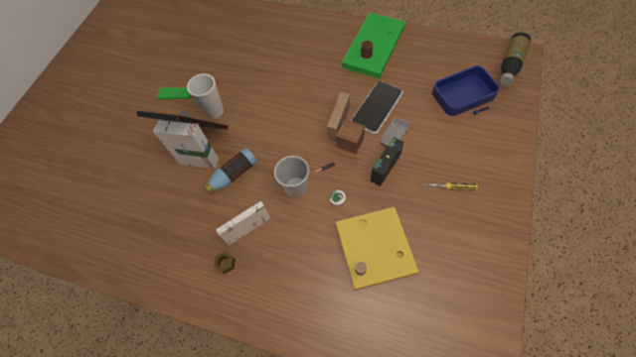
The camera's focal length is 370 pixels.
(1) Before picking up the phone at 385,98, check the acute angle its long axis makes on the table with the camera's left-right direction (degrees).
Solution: ~58 degrees
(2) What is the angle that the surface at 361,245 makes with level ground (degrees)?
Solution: ~0 degrees
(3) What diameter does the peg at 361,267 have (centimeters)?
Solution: ~2.3 cm
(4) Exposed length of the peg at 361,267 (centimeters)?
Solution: ~2.3 cm
